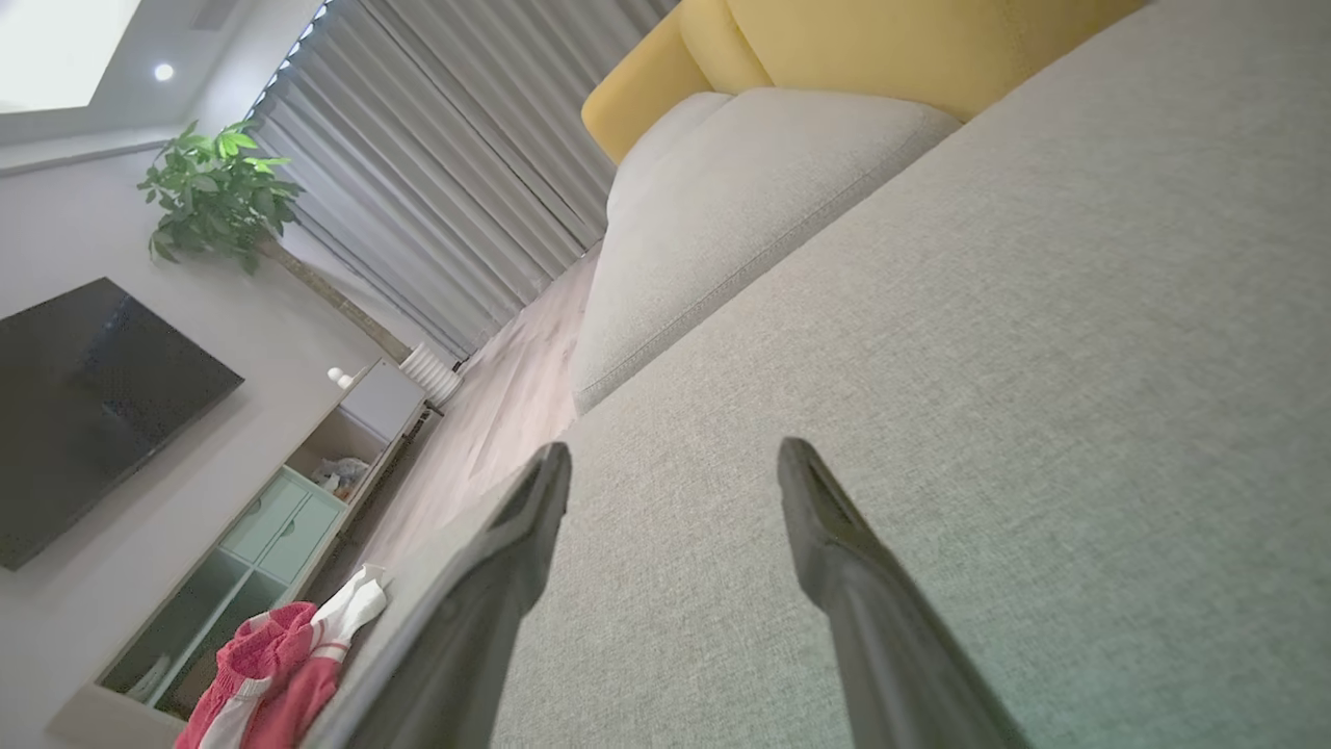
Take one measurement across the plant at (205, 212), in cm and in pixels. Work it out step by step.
True span ~ 77.8 cm
Edges: (167, 260), (258, 148)
Span in the image = sqrt((258 - 167)**2 + (260 - 148)**2) = 144 px
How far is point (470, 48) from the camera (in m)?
3.009
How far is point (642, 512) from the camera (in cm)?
28.4
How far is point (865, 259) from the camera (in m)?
0.315
